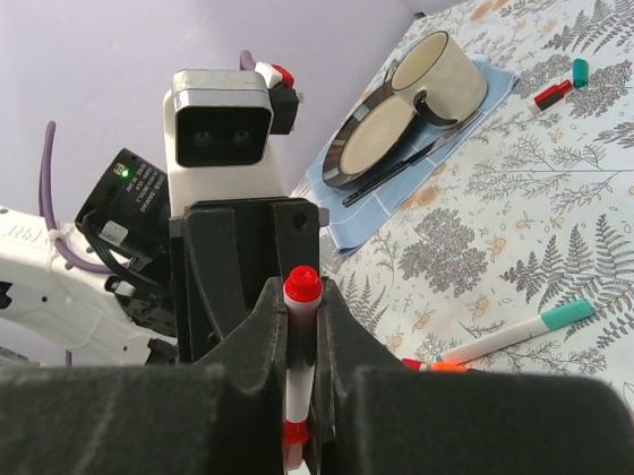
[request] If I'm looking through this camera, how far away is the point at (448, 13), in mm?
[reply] 779 millimetres
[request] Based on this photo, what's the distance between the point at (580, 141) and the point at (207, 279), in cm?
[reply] 35.7 centimetres
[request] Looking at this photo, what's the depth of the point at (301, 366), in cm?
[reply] 11.8 centimetres
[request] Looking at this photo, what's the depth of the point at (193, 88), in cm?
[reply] 18.3 centimetres
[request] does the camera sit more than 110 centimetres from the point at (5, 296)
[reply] No
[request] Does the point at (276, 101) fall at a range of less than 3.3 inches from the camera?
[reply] No
